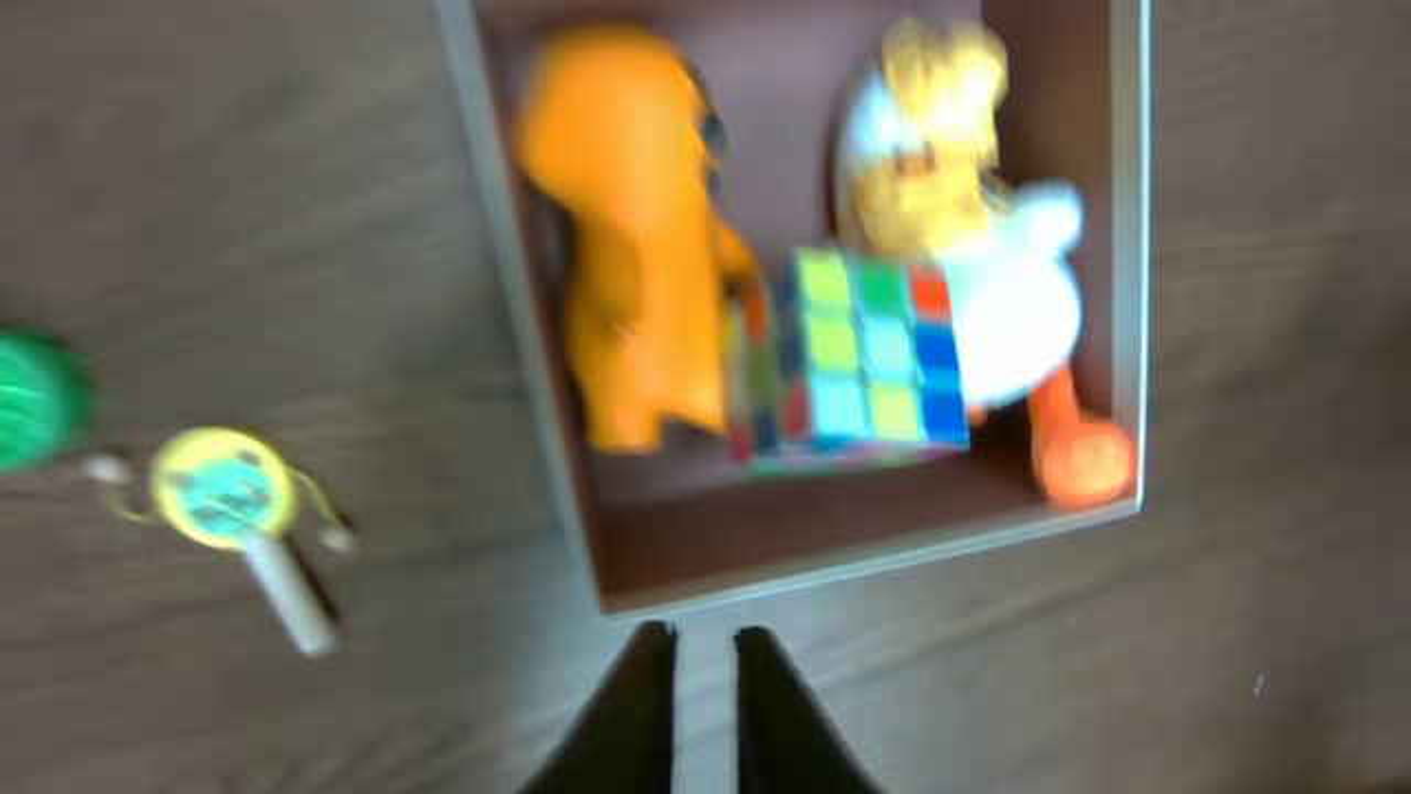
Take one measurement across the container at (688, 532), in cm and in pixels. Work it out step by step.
Actual size ≈ 20.0 cm
Edges: (510, 306), (1145, 306)
Size in the image = 1145 − 510 = 635 px
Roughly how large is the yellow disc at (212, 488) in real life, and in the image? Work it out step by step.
Actual size ≈ 5.5 cm
Edges: (151, 488), (294, 488)
Size in the image = 294 − 151 = 143 px
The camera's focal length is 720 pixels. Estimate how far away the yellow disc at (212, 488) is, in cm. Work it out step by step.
Distance from the camera = focal length × actual size ÷ size in the image = 720 × 5.5 ÷ 143 = 27.7 cm
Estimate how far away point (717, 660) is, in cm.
34.5
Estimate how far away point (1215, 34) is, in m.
0.295
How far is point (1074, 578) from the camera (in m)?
0.358
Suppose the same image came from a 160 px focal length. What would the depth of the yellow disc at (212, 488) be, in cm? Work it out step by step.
Distance from the camera = focal length × actual size ÷ size in the image = 160 × 5.5 ÷ 143 = 6.2 cm
